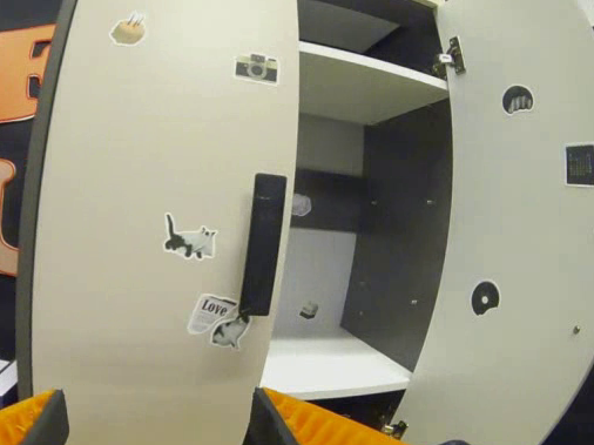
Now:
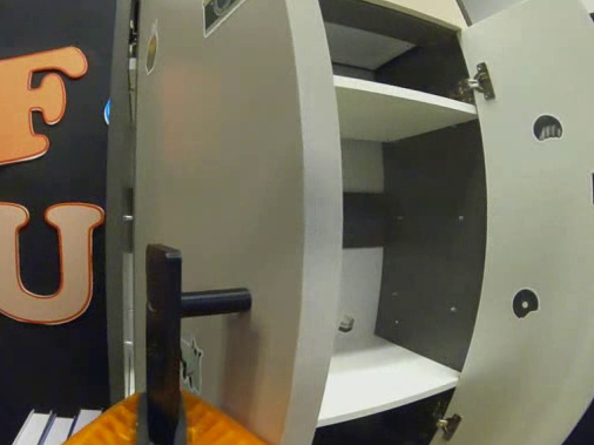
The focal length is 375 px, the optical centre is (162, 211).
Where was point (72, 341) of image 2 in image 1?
hidden
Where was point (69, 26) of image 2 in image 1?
hidden
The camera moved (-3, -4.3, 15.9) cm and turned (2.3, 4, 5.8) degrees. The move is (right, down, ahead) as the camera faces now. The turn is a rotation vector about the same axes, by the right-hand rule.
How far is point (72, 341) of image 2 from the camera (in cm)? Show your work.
Same point in image 1: hidden, so can't triangulate
Depth ≈ 46.4 cm
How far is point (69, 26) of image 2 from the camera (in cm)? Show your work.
Same point in image 1: hidden, so can't triangulate
Depth ≈ 47.1 cm
